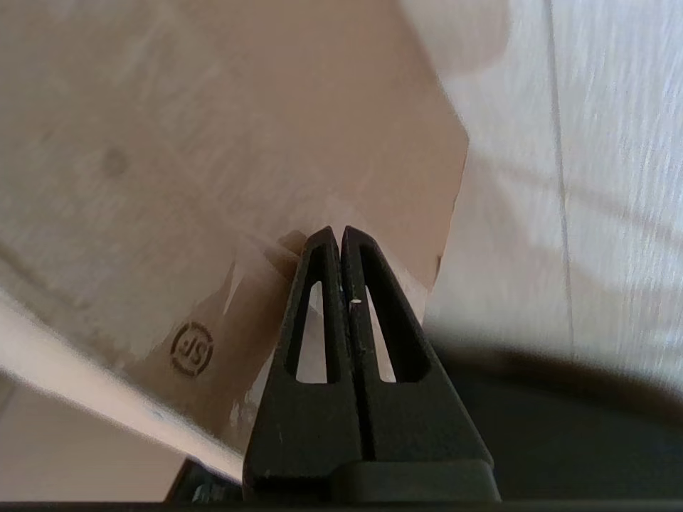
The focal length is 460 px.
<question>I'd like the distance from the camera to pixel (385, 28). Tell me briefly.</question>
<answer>Pixel (385, 28) sits about 7 inches away.</answer>
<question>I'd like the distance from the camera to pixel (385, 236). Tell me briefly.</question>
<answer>Pixel (385, 236) sits about 7 inches away.</answer>
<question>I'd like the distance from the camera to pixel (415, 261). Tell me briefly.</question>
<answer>Pixel (415, 261) sits about 7 inches away.</answer>
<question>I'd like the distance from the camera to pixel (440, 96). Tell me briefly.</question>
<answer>Pixel (440, 96) sits about 8 inches away.</answer>
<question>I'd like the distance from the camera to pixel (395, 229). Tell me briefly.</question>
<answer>Pixel (395, 229) sits about 7 inches away.</answer>
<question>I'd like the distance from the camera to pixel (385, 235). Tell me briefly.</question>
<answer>Pixel (385, 235) sits about 7 inches away.</answer>
